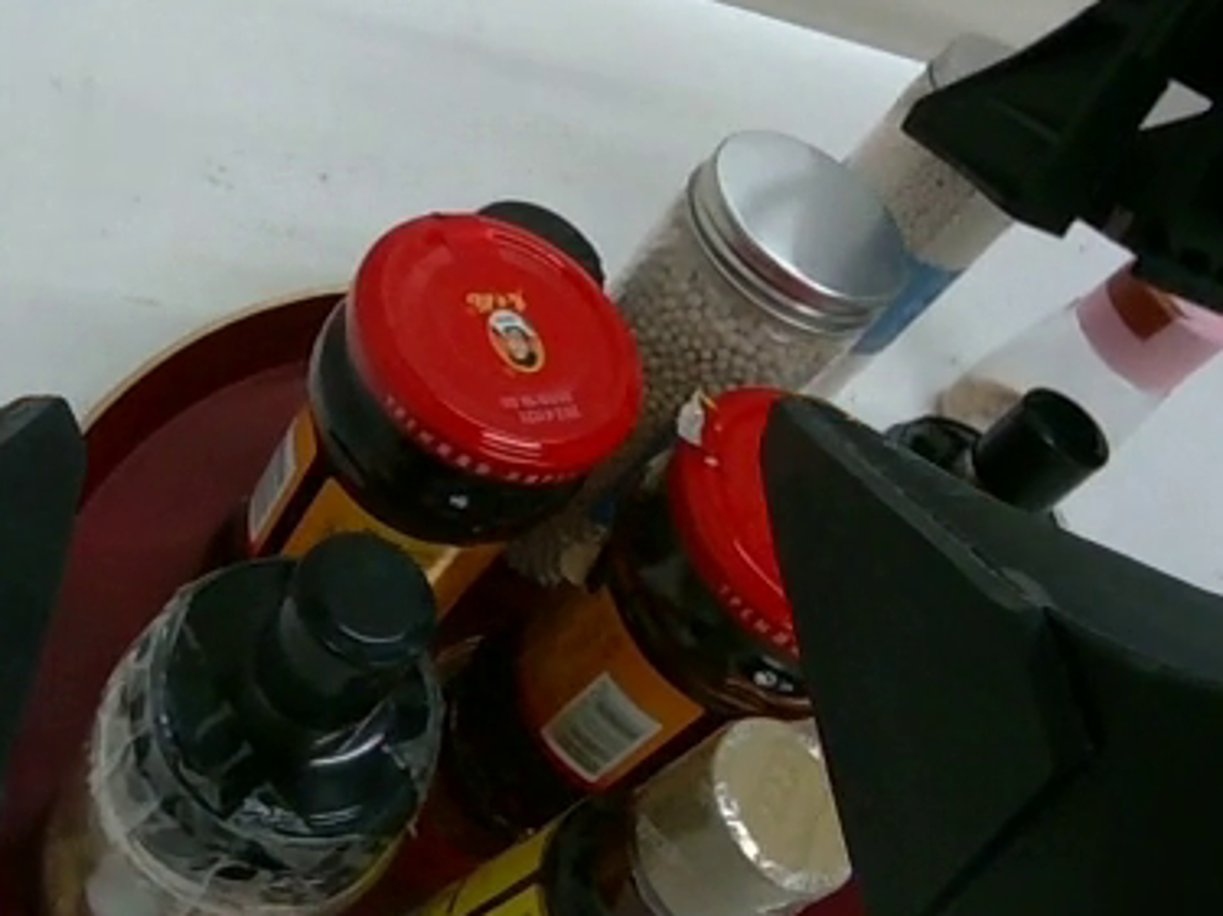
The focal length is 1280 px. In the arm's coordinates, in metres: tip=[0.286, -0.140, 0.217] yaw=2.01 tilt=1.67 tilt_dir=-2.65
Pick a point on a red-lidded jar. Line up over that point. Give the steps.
Red-lidded jar: at (474, 366)
Where the gripper would land: (186, 760)
Offset right in the image: about 0.038 m
Offset up in the image: about 0.076 m
Image right, in the arm's axes = (cos(yaw), sin(yaw)) = (cos(2.01), sin(2.01)) = (-0.425, 0.905)
Image up, in the arm's axes = (-sin(yaw), cos(yaw)) = (-0.905, -0.425)
Move = offset right * image right + offset up * image up = 0.038 * (-0.425, 0.905) + 0.076 * (-0.905, -0.425) = (-0.085, 0.002) m
Target = tip + move = (0.286, -0.140) + (-0.085, 0.002) = (0.201, -0.138) m
Distance to move = sqrt((-0.085)^2 + 0.002^2) = 0.085 m
Lined up before moving (within 0.02 m)? 0.085 >= 0.02, so no
